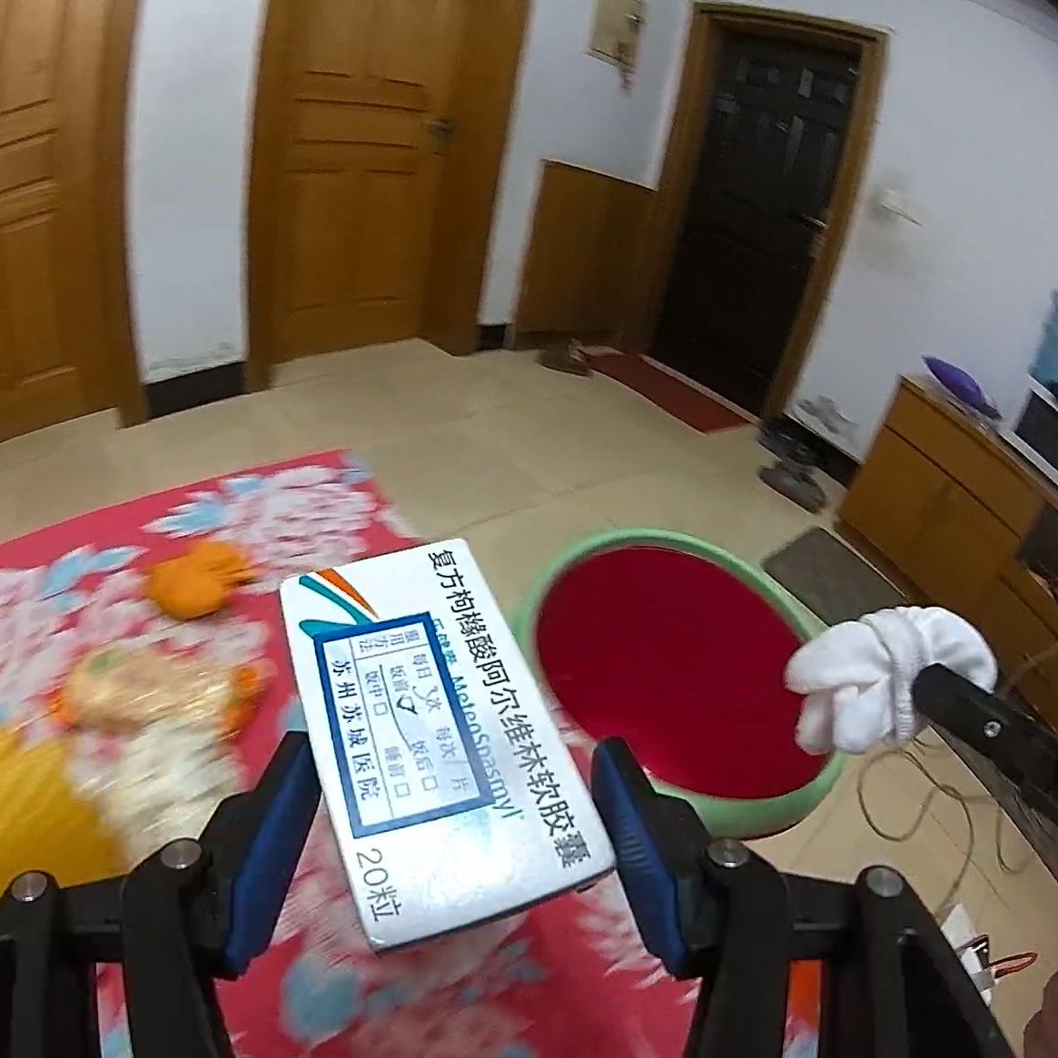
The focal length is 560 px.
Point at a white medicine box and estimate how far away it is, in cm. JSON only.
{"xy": [433, 727], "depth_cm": 10.9}
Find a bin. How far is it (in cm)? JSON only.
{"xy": [651, 541], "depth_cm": 41.5}
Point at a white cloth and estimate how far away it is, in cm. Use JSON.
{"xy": [887, 682], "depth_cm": 15.1}
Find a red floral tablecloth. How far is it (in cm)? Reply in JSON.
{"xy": [379, 1045], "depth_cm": 15.4}
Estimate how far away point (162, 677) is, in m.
0.23
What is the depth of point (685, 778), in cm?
50.0
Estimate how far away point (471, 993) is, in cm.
17.4
